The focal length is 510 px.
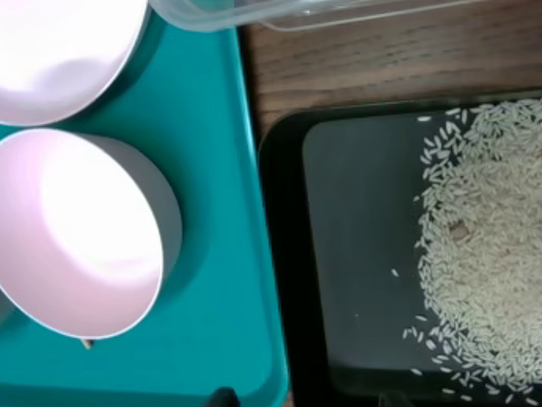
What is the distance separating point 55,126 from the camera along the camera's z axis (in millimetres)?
319

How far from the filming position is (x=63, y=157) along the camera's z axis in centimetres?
30.2

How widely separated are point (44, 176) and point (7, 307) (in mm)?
97

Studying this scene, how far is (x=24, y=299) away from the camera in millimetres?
304

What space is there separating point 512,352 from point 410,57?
164 mm

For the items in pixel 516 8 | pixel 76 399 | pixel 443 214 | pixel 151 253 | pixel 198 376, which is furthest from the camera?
pixel 76 399

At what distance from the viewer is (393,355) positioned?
28.7cm

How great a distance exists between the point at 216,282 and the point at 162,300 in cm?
4.3

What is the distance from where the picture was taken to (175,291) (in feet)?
1.068

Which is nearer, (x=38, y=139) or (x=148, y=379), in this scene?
(x=38, y=139)

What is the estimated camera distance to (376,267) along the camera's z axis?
276 mm

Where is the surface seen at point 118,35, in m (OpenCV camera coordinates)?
(-0.081, -0.090, 0.283)

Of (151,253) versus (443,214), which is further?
(151,253)

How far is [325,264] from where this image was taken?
28.5cm

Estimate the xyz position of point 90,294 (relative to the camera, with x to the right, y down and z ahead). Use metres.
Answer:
(-0.110, 0.056, 0.316)

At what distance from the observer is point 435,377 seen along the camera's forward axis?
0.282 m

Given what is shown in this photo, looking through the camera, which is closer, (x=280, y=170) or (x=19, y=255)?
(x=280, y=170)

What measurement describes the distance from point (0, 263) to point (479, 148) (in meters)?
0.272

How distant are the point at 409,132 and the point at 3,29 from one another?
238 mm

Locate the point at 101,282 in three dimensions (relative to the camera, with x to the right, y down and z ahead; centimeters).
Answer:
(-10.5, 4.9, 32.3)

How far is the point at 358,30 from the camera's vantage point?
0.820 feet

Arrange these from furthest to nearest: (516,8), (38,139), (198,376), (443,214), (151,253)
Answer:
(198,376) > (151,253) > (38,139) > (443,214) > (516,8)

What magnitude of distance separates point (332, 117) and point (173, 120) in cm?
9.2
